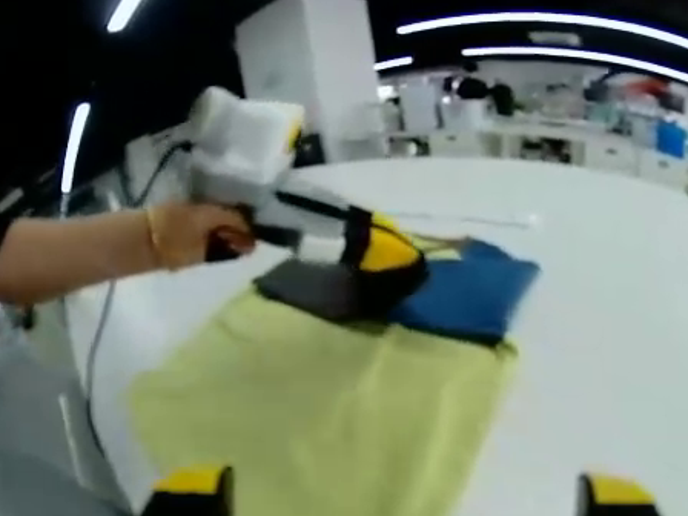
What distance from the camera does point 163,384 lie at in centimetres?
30.0

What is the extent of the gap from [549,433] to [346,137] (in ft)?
10.150

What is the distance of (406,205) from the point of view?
63.2cm

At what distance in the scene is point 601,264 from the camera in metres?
0.307

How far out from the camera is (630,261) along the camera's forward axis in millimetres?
299

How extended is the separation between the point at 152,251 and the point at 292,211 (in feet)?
0.371

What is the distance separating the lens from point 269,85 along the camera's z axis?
113.56 inches

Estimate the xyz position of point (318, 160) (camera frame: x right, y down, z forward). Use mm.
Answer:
(-248, -890, 2841)

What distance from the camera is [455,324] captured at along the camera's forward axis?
265mm

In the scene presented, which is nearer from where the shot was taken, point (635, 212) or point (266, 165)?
point (266, 165)

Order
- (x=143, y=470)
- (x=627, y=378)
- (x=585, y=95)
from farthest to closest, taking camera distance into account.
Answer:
1. (x=585, y=95)
2. (x=143, y=470)
3. (x=627, y=378)

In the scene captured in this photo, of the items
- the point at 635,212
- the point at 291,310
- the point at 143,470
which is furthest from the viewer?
the point at 635,212

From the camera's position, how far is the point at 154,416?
25.6 centimetres

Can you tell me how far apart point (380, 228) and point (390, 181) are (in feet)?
2.049

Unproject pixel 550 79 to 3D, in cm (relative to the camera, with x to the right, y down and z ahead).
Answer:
(346.8, -356.7, 439.1)

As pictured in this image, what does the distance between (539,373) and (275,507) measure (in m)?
0.213

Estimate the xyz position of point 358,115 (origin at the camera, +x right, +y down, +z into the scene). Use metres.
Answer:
(0.089, -1.368, 2.879)

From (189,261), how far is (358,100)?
3240mm

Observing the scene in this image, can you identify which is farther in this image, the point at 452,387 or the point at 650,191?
the point at 650,191

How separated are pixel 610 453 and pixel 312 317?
30.1 cm

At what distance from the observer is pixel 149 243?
0.216m

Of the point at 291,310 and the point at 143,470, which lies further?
the point at 291,310

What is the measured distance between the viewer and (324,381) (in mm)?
250
